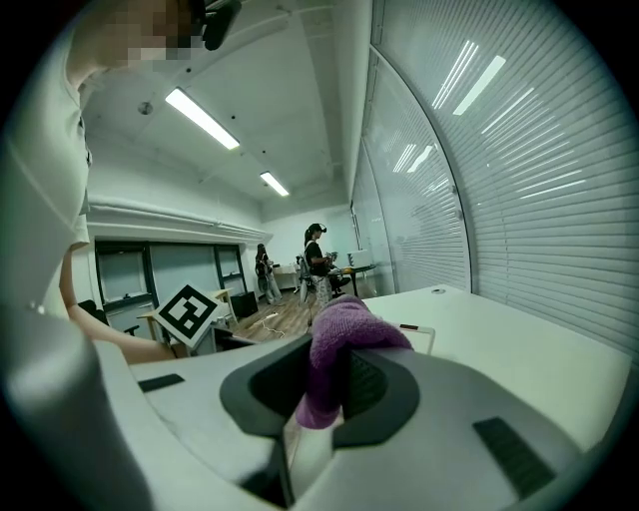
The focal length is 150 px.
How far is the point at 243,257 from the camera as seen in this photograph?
13.653 ft

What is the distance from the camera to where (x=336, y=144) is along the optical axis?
2.926 m

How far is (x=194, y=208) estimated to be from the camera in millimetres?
2423

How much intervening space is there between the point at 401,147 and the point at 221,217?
3.789 metres

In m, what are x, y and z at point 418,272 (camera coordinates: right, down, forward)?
(0.691, 0.103, 0.966)

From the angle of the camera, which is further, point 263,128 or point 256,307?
point 256,307

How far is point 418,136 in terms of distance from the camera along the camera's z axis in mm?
584

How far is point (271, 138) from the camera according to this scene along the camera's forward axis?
7.952 ft

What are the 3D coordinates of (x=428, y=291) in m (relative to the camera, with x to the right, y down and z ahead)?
(0.503, 0.157, 0.615)

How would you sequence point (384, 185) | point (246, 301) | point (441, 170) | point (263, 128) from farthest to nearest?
point (246, 301), point (263, 128), point (384, 185), point (441, 170)

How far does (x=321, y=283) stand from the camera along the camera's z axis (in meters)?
2.371

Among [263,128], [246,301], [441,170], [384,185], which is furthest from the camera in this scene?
[246,301]

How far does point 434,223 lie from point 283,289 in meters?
4.725

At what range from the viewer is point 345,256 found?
4.589 meters

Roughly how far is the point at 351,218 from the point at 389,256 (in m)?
3.260

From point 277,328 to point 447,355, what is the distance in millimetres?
2460

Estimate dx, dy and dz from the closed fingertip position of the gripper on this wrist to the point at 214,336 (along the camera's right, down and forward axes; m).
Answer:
(-0.109, 0.031, 0.025)

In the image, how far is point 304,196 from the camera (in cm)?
476.3

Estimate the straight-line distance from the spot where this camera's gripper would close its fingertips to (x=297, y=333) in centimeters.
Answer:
221.9

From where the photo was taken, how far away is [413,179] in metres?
0.782

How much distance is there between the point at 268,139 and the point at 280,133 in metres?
0.270

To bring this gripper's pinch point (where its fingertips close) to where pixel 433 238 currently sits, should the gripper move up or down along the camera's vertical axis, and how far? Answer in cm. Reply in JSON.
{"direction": "up", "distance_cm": 16.7}

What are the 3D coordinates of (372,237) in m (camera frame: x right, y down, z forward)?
(0.798, -0.337, 2.275)

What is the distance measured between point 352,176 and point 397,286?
7.773 feet

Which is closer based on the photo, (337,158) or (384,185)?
(384,185)

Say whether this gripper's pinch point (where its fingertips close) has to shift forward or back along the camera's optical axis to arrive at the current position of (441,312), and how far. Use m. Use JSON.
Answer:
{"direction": "forward", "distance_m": 0.306}

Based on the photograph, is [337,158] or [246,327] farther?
[337,158]
